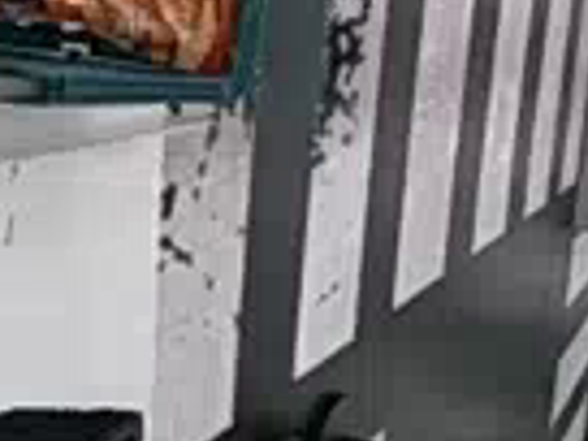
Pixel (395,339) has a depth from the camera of 138.9 in.
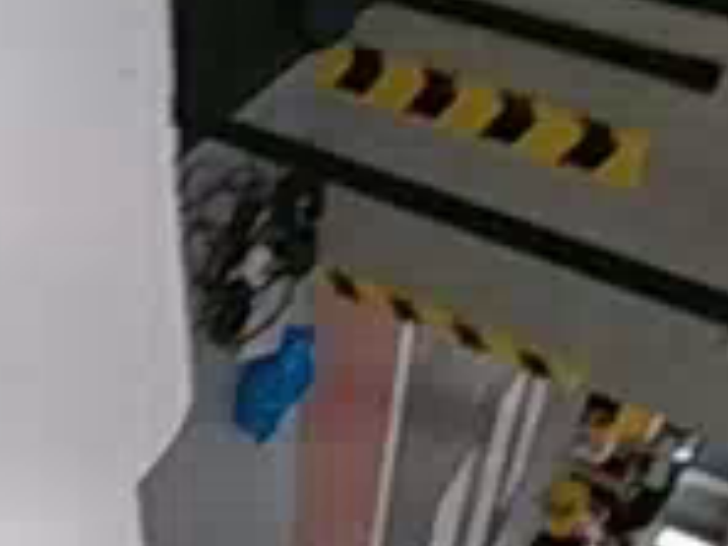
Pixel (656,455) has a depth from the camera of 442.5 in.
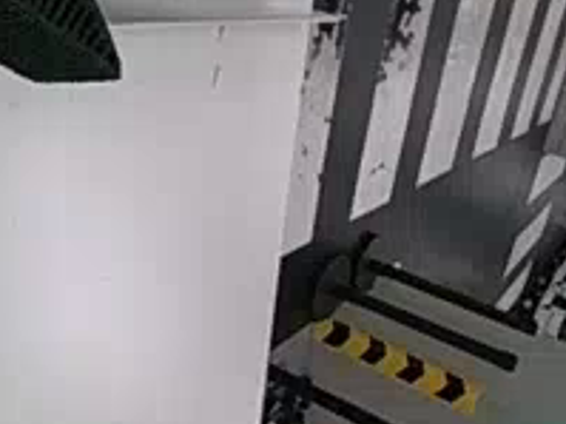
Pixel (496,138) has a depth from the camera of 174.4 in.
